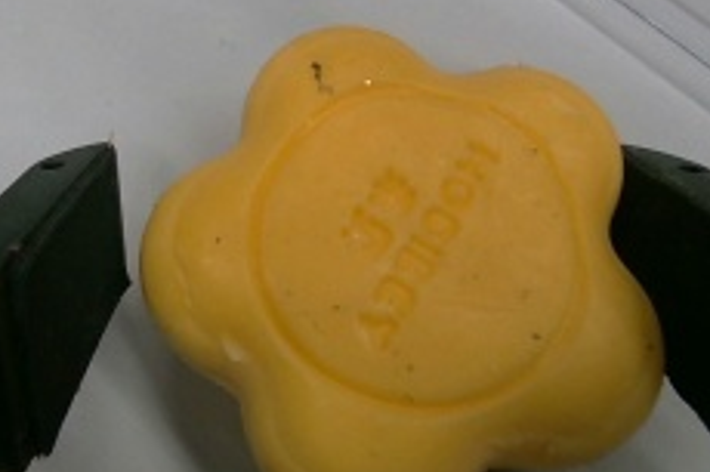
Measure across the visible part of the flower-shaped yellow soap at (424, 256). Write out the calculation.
True span ≈ 5.6 cm
Opposite edges: (184, 356), (618, 177)
Apparent span = √((618 − 184)² + (356 − 177)²) = 469 px
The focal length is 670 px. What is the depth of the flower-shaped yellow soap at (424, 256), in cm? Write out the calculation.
Distance from the camera = focal length × true span ÷ apparent span = 670 × 5.6 ÷ 469 = 8.0 cm
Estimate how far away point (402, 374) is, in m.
0.072
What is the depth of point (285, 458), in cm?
7.2
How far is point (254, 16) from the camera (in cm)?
12.8
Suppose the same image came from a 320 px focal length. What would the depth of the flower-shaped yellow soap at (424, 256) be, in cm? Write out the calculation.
Distance from the camera = focal length × true span ÷ apparent span = 320 × 5.6 ÷ 469 = 3.8 cm
